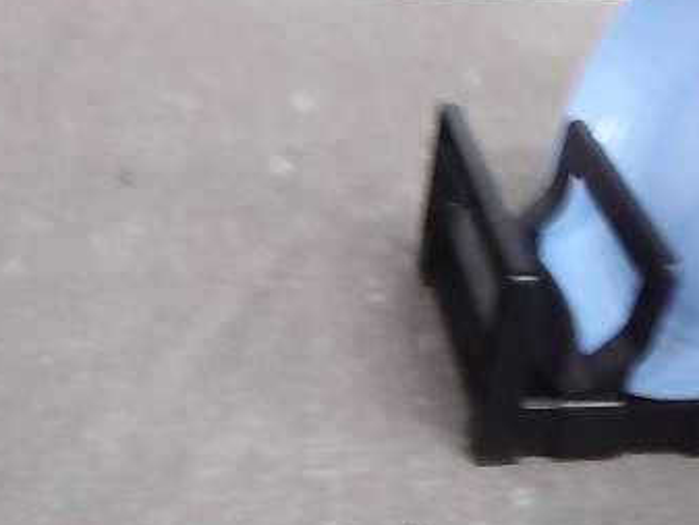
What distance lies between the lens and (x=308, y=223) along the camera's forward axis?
43.8 centimetres

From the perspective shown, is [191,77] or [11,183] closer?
[11,183]

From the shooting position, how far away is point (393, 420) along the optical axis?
356 mm

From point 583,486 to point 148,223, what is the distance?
0.721ft

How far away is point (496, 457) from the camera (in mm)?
345

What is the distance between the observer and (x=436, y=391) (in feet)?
1.21

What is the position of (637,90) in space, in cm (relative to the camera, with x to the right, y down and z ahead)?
(11.8, -7.0, 39.0)

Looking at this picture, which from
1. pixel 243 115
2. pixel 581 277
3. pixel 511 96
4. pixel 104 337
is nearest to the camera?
pixel 581 277

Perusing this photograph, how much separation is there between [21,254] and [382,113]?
8.18 inches

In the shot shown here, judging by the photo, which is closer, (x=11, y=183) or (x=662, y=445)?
(x=662, y=445)

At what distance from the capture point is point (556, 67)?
57.5 cm

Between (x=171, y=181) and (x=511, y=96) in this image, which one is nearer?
(x=171, y=181)

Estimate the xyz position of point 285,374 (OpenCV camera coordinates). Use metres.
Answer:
(-0.025, 0.044, 0.368)

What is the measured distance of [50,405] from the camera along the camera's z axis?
34.5 centimetres

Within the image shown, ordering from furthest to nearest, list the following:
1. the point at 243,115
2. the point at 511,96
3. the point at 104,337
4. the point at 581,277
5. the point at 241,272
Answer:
the point at 511,96
the point at 243,115
the point at 241,272
the point at 104,337
the point at 581,277

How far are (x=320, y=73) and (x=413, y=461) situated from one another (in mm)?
268

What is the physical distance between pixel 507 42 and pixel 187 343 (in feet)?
1.04

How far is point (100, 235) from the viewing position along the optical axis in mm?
417

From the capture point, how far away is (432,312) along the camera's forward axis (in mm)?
401

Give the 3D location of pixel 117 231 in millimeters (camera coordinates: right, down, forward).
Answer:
(-102, -13, 419)

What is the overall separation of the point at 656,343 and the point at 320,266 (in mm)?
156

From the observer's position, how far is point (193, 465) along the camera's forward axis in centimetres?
33.2

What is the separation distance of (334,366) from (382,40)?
26.7 centimetres
